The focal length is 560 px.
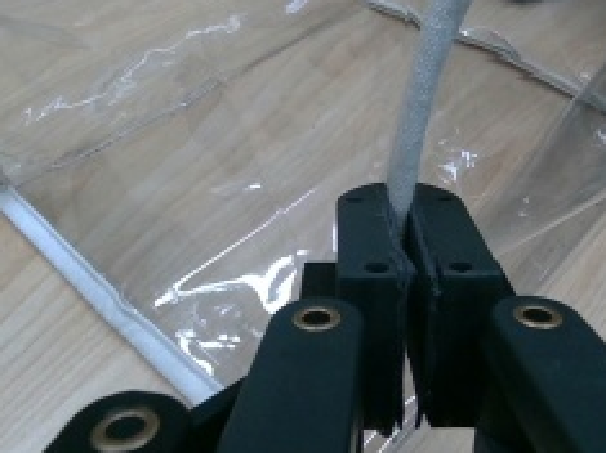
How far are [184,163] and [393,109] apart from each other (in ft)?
0.355

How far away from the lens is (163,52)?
12.96 inches

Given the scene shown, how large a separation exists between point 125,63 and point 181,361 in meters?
0.192

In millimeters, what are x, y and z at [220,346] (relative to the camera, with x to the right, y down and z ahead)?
(-29, 43, 204)

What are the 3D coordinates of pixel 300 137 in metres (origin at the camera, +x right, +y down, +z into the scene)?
(0.000, -0.043, 0.277)

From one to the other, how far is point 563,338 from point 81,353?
18.0 centimetres

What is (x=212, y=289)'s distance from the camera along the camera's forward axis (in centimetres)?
22.1

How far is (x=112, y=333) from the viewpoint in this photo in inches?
8.28

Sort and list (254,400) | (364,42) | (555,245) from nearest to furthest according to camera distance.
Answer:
1. (254,400)
2. (555,245)
3. (364,42)

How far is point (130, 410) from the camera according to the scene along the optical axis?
6.3 cm

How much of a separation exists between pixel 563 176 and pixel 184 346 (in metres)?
0.184

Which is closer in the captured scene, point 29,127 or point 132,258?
point 132,258

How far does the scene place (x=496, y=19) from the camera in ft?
1.132

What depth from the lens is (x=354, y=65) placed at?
31.6cm

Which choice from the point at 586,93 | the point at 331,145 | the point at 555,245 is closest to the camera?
the point at 555,245

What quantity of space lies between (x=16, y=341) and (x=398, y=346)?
0.174m

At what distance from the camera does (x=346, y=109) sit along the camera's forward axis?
0.955ft

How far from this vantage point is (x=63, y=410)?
192 millimetres

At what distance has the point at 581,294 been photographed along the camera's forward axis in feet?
0.689

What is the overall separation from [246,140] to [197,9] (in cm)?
13.0

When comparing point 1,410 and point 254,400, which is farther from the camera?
point 1,410

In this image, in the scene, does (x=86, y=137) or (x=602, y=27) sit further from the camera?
(x=602, y=27)

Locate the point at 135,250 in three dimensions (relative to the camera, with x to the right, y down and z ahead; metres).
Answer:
(-0.067, 0.010, 0.235)
